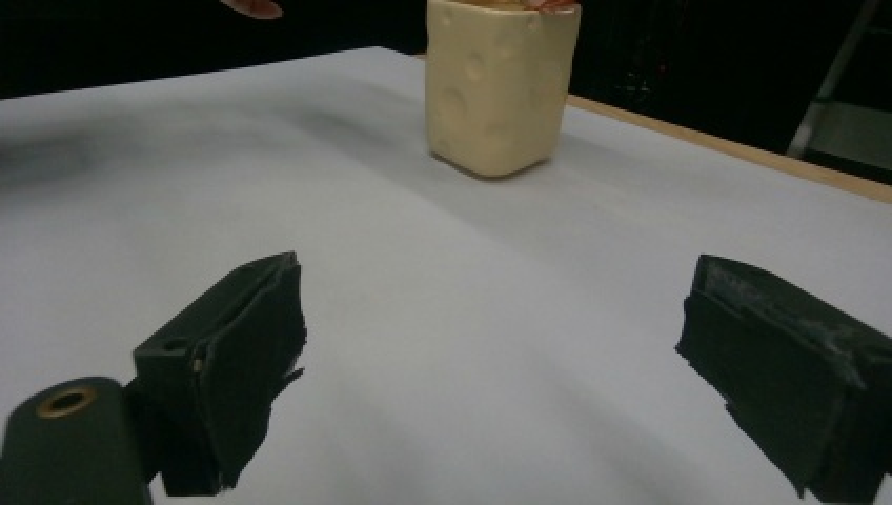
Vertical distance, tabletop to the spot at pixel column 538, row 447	0.000 m
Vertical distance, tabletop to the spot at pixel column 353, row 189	0.000 m
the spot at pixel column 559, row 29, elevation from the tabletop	0.099 m
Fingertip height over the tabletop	0.080 m
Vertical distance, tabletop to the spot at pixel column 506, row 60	0.084 m
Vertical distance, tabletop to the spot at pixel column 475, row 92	0.062 m
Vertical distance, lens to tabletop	0.151 m
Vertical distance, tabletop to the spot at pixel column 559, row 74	0.070 m
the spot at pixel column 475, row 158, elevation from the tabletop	0.017 m
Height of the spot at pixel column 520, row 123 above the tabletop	0.043 m
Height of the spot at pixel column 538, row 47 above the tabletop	0.091 m
